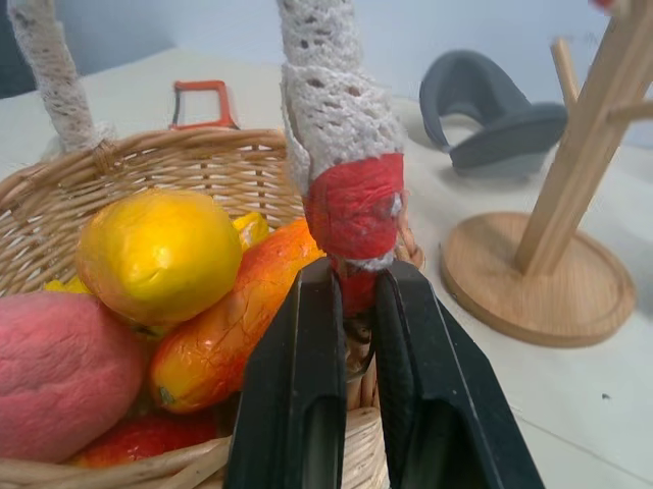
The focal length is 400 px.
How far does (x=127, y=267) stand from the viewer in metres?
0.122

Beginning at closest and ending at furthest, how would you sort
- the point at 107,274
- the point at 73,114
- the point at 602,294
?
the point at 107,274, the point at 73,114, the point at 602,294

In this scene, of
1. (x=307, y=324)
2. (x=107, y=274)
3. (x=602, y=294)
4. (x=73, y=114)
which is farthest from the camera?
(x=602, y=294)

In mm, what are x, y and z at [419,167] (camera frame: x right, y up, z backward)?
(109, 84, -442)

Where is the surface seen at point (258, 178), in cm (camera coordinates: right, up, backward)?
(-3.8, 3.9, -24.3)

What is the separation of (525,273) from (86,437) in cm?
26.7

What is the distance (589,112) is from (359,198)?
0.667 ft

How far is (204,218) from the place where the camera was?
13.8 cm

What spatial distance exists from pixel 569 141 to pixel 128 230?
22.9cm

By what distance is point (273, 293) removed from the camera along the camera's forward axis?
0.487 feet

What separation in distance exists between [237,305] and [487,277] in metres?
0.197

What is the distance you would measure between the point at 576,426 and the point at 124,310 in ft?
0.744

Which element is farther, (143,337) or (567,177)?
(567,177)

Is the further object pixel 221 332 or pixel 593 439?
pixel 593 439

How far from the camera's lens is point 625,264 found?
12.15 inches

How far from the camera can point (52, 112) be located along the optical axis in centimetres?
18.7

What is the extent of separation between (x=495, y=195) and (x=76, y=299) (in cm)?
35.4

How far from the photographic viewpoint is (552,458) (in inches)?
7.75

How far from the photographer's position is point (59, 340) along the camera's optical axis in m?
0.132

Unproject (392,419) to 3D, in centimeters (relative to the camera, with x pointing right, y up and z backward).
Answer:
(1.1, -2.8, -6.5)

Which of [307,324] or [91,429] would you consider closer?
[307,324]

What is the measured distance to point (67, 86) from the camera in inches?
7.16

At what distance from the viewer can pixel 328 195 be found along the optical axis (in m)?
0.071
